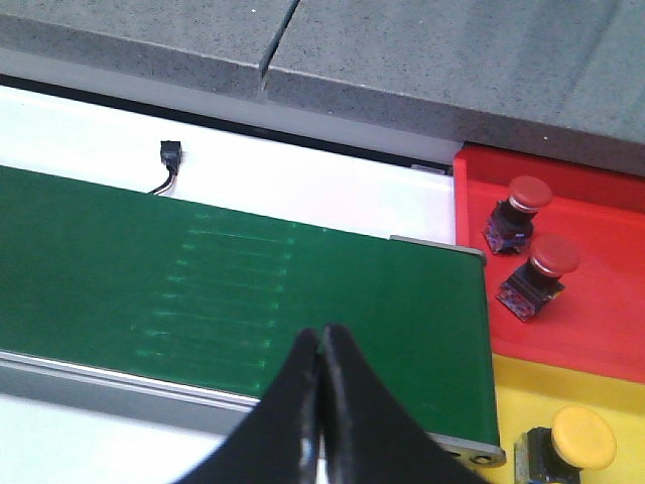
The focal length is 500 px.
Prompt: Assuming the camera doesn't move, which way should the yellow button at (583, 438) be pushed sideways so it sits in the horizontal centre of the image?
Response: Left.

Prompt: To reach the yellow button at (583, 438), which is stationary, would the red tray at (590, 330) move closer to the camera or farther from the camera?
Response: Closer.

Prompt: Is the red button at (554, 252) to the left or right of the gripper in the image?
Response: Right.

